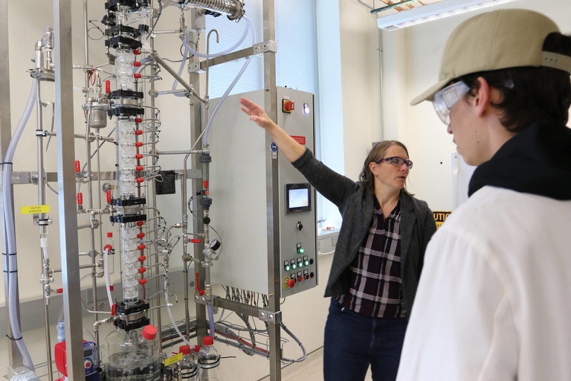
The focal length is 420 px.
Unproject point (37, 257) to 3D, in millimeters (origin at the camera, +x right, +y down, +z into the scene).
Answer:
(-1189, 319, 2004)

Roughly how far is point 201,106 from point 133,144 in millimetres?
804

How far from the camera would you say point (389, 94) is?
4629mm

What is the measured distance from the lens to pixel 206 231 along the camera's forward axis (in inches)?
87.7

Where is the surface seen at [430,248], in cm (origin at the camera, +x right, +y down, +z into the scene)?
(22, 9, 64)

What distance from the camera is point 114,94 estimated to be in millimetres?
1710

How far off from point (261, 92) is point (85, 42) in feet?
2.75

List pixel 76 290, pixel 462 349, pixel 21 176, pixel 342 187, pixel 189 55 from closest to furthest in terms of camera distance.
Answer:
1. pixel 462 349
2. pixel 76 290
3. pixel 21 176
4. pixel 342 187
5. pixel 189 55

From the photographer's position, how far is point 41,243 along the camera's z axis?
174 centimetres

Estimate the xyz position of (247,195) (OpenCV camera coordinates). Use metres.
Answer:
(-0.20, 0.03, 2.26)

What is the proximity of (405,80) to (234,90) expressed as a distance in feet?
7.42

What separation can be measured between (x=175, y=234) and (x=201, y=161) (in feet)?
2.05

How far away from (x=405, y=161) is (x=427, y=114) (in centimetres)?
299

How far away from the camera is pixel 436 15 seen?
3.61m

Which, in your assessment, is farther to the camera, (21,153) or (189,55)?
(189,55)

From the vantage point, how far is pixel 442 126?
455 cm

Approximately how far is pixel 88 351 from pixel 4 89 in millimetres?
1161

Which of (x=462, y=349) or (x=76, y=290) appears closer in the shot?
(x=462, y=349)

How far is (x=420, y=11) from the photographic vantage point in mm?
3578

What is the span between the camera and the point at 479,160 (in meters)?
0.77

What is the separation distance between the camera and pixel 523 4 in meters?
4.10

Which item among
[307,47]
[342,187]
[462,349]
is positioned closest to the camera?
[462,349]

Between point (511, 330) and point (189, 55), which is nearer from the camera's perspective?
point (511, 330)
